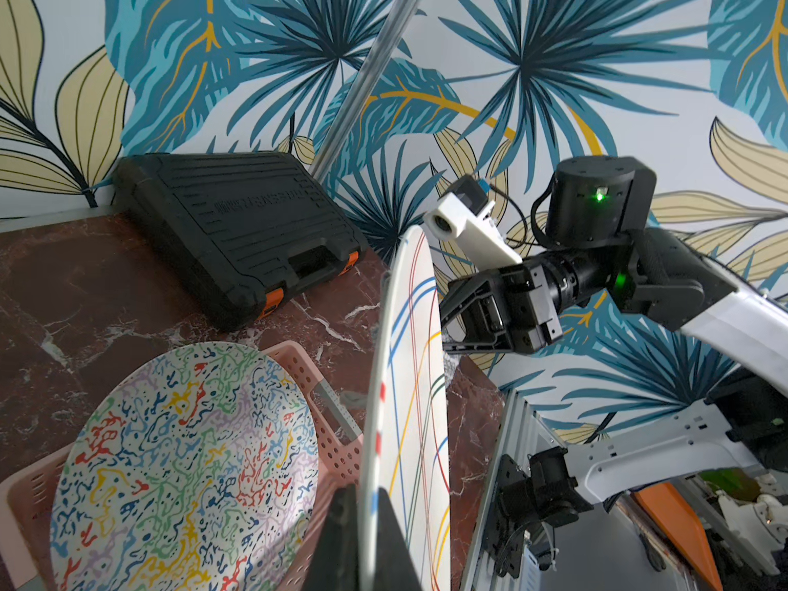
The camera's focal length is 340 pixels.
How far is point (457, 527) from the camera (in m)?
0.536
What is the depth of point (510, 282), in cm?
29.4
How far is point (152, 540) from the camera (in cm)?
29.5
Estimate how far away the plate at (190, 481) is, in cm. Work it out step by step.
Actual size ~ 25.0 cm
Edges: (60, 478), (317, 478)
Apparent size = 317 - 60 = 257 px
Distance from the camera = focal length * actual size / apparent size = 340 * 25.0 / 257 = 33.1 cm
